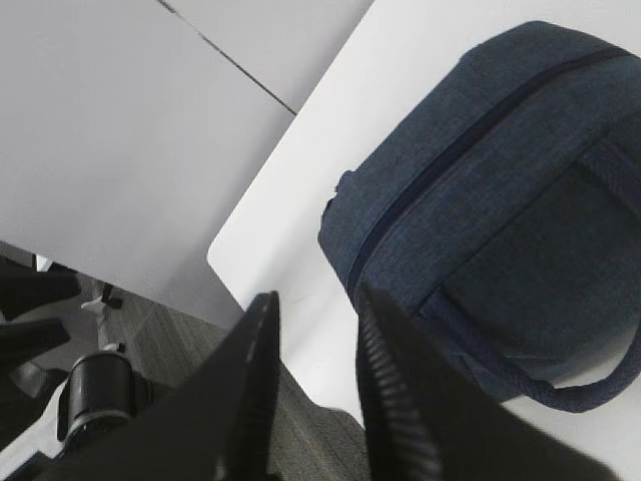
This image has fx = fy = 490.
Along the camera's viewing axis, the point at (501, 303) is ten inches out.
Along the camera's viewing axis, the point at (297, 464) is fifty-eight inches out.
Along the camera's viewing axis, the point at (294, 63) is thirty-four inches out.
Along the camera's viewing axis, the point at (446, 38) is twenty-seven inches out.
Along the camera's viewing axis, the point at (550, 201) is nine inches out.
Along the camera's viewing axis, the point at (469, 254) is ten inches out.
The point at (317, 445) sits fifty-seven inches from the camera.
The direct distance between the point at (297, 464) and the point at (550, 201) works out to fifty-seven inches.
